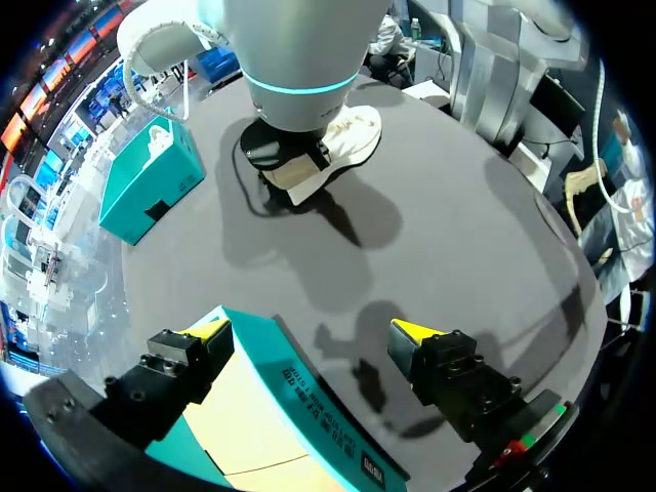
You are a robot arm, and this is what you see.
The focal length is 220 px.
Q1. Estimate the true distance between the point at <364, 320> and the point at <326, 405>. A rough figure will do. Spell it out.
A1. Thirteen centimetres.

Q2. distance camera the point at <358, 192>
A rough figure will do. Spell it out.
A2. Thirty-eight centimetres.

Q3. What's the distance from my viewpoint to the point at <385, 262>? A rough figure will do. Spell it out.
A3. Thirty-two centimetres.

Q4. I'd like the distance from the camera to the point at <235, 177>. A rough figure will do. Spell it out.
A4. Forty-five centimetres.

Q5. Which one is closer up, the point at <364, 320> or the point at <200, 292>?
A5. The point at <364, 320>.

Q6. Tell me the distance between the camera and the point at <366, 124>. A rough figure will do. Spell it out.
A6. Thirty-seven centimetres.

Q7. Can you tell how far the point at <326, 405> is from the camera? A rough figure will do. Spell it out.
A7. Twenty-two centimetres.

